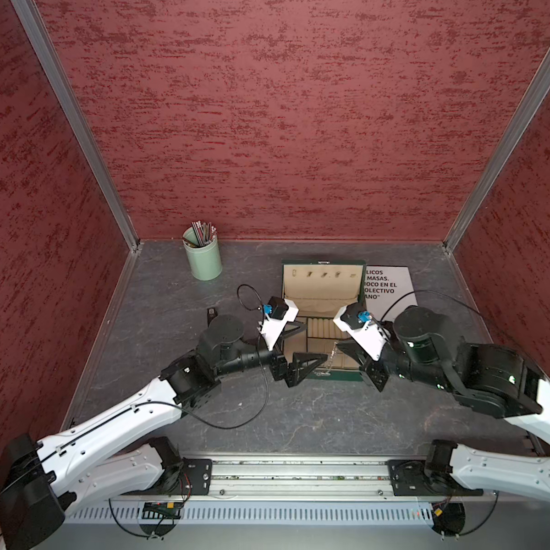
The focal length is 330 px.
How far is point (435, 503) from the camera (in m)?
0.742
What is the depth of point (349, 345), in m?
0.579
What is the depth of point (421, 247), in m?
1.227
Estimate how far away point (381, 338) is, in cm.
50.9
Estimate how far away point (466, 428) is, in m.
0.832
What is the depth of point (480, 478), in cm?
58.8
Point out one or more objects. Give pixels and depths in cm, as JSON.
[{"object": "mint green pencil cup", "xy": [205, 261], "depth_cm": 105.7}]
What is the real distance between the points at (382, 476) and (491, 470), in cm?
26.6
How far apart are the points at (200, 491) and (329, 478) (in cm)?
29.2
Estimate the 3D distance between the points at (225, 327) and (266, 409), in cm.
42.0
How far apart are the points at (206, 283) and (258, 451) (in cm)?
54.4
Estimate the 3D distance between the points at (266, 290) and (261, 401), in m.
0.368
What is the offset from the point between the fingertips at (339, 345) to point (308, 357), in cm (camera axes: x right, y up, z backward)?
-6.2, -1.3, 3.8
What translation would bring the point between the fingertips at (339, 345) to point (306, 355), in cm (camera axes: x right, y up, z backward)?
-6.5, -1.0, 3.6
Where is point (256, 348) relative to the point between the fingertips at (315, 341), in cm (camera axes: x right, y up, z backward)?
-11.6, -1.1, 1.1
